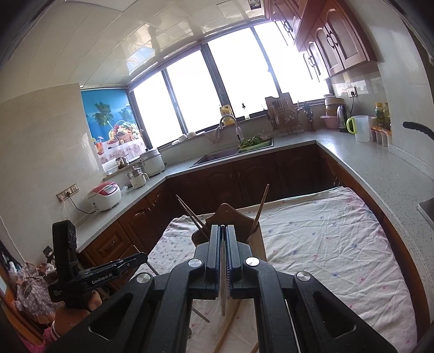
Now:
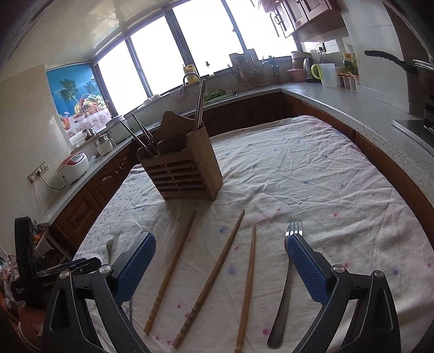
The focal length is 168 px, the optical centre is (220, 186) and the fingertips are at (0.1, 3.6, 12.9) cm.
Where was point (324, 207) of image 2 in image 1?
[344, 299]
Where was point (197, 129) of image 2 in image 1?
[254, 231]
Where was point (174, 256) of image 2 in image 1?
[225, 329]
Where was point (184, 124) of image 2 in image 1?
[240, 220]
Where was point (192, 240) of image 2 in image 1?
[240, 318]
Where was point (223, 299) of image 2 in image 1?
out of view
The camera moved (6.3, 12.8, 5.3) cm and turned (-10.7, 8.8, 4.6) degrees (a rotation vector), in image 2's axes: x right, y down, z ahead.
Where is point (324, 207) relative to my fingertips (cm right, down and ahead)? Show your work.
Match in image 1: (344, 299)
Lens distortion: too large to triangulate
Depth: about 22.2 cm
Right of the camera: about 16.1 cm
Down from the camera: about 3.3 cm
Offset = (right, down, depth) - fingertips = (16.1, 3.3, 22.2) - (0.1, 3.6, 12.9) = (16.0, -0.3, 9.3) cm
Would the fingertips close on that exact spot? no
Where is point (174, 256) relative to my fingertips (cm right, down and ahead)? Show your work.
Match in image 1: (225, 329)
Lens distortion: too large to triangulate
Depth: about 24.4 cm
Right of the camera: about -7.3 cm
Down from the camera: about 11.2 cm
Offset = (right, down, depth) - fingertips = (-7.3, 11.2, 24.4) - (0.1, 3.6, 12.9) = (-7.4, 7.6, 11.5) cm
Would the fingertips close on that exact spot? no
